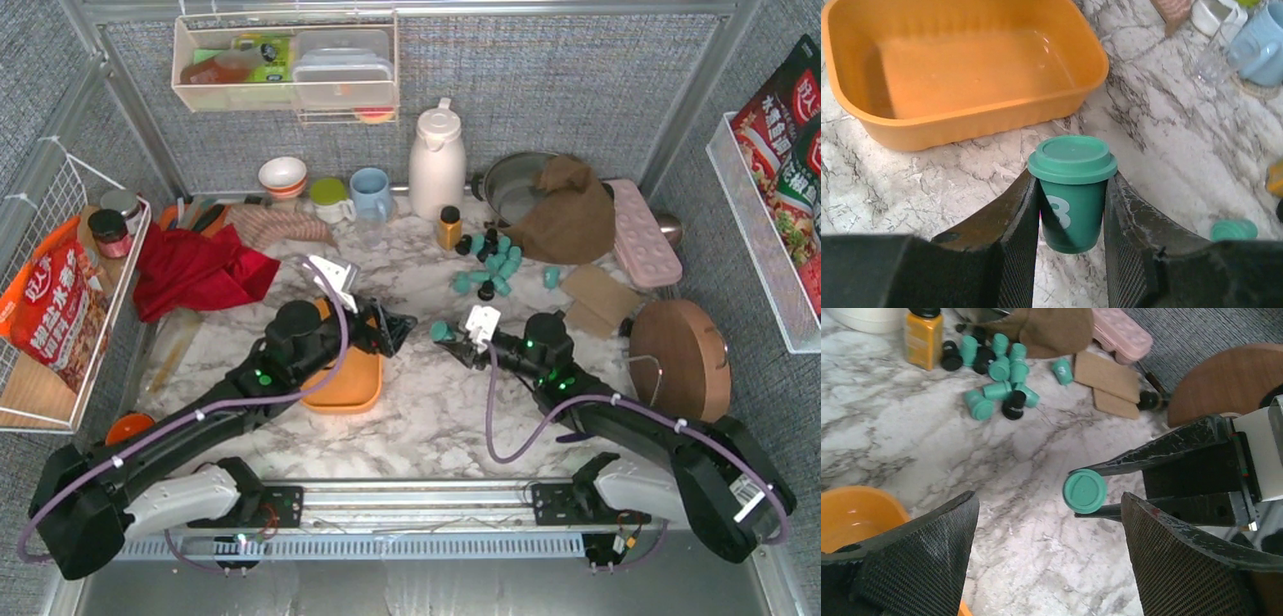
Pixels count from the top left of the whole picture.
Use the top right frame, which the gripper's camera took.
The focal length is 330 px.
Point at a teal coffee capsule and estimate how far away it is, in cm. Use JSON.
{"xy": [1071, 196], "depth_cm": 12.2}
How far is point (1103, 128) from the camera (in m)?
0.377
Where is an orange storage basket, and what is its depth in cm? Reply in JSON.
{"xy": [967, 132], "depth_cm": 29.4}
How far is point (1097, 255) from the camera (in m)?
0.298
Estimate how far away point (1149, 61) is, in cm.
46.4
